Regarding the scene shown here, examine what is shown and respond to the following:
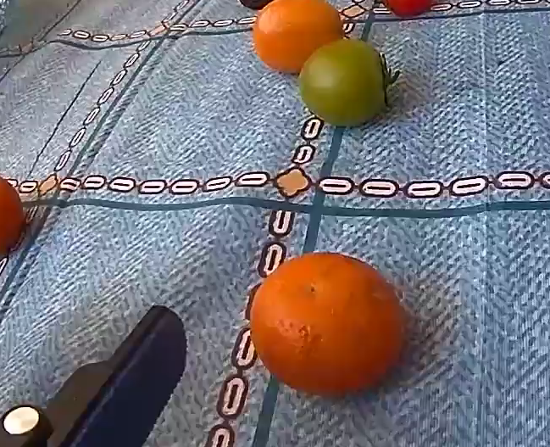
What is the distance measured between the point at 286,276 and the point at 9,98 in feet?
0.82

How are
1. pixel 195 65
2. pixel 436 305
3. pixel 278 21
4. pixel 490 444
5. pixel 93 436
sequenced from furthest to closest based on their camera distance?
pixel 195 65, pixel 278 21, pixel 436 305, pixel 490 444, pixel 93 436

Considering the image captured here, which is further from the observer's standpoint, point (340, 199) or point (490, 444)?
point (340, 199)

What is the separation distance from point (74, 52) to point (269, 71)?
0.511 feet

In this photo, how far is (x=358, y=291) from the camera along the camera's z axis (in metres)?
0.12

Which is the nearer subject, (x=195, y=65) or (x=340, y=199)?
(x=340, y=199)

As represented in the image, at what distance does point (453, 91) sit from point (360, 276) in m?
0.11

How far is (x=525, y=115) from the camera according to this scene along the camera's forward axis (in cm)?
17.7

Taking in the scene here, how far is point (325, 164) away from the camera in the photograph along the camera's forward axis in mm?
191

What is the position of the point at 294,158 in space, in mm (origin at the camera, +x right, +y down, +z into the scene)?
(7, -25, 200)

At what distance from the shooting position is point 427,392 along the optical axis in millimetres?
129

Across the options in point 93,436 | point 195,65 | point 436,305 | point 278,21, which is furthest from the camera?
point 195,65

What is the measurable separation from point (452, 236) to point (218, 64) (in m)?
0.16

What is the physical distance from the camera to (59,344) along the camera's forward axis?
0.564 ft

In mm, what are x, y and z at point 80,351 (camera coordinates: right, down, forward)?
(-68, 44, 168)

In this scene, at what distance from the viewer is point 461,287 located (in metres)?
0.14

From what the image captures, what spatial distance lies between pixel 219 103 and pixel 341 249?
0.11 meters

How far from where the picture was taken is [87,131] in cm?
25.3

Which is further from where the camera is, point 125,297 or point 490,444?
point 125,297

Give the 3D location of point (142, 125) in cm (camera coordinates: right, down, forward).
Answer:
(-6.5, -4.5, 24.4)

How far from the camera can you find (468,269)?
14.8 centimetres

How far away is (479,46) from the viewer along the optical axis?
21.4 cm

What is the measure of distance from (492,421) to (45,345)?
0.15 m
